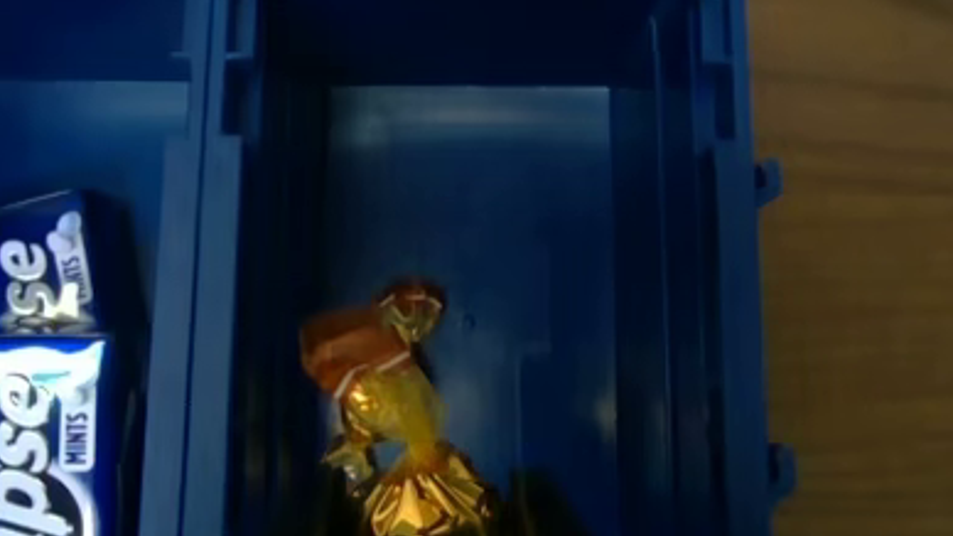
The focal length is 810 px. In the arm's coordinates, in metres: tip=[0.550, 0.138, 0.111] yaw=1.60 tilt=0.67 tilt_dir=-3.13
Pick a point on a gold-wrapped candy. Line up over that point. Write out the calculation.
Gold-wrapped candy: pixel (399, 488)
Where the gripper would land: (447, 471)
Offset right in the image ≈ -0.005 m
Offset up in the image ≈ 0.000 m
Image right, in the arm's axes = (cos(yaw), sin(yaw)) = (cos(1.60), sin(1.60)) = (-0.029, 1.000)
Image up, in the arm's axes = (-sin(yaw), cos(yaw)) = (-1.000, -0.029)
Move = offset right × image right + offset up × image up = -0.005 × (-0.029, 1.000) + 0.000 × (-1.000, -0.029) = (0.000, -0.005) m
Goal = tip + move = (0.550, 0.138) + (0.000, -0.005) = (0.550, 0.133) m
Distance to move = √(0.000² + (-0.005)²) = 0.005 m
Lined up to begin with (within 0.02 m)? 0.005 < 0.02, so yes
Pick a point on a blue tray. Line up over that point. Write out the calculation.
Blue tray: pixel (217, 143)
Where the gripper would land: (447, 471)
Offset right in the image ≈ -0.042 m
Offset up in the image ≈ 0.052 m
Image right, in the arm's axes = (cos(yaw), sin(yaw)) = (cos(1.60), sin(1.60)) = (-0.029, 1.000)
Image up, in the arm's axes = (-sin(yaw), cos(yaw)) = (-1.000, -0.029)
Move = offset right × image right + offset up × image up = -0.042 × (-0.029, 1.000) + 0.052 × (-1.000, -0.029) = (-0.051, -0.044) m
Goal = tip + move = (0.550, 0.138) + (-0.051, -0.044) = (0.499, 0.094) m
Distance to move = √((-0.051)² + (-0.044)²) = 0.067 m
Lined up to begin with (within 0.02 m)? 0.067 ≥ 0.02, so no
